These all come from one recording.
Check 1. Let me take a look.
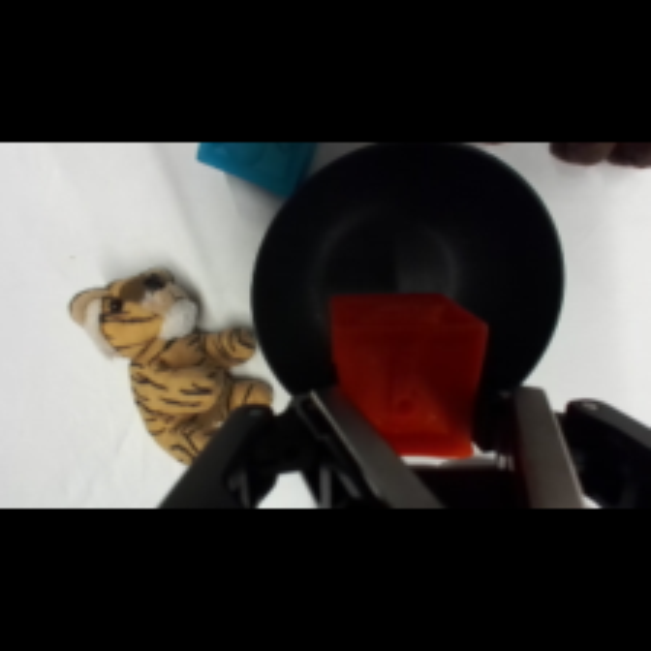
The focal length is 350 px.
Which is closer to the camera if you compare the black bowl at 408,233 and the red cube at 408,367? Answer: The red cube.
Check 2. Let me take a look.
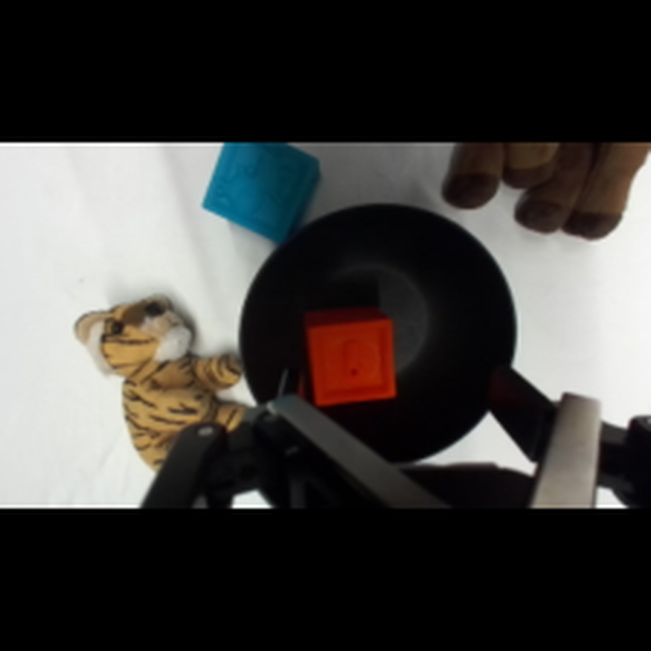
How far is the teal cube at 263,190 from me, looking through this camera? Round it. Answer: Around 0.21 m.
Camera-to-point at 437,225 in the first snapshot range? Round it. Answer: Around 0.24 m.
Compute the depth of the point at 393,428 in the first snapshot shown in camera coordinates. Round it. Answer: Around 0.13 m.
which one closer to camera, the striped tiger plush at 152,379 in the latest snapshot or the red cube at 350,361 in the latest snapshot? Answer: The red cube.
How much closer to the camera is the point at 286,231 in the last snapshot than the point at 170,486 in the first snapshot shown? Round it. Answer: 0.10 m.
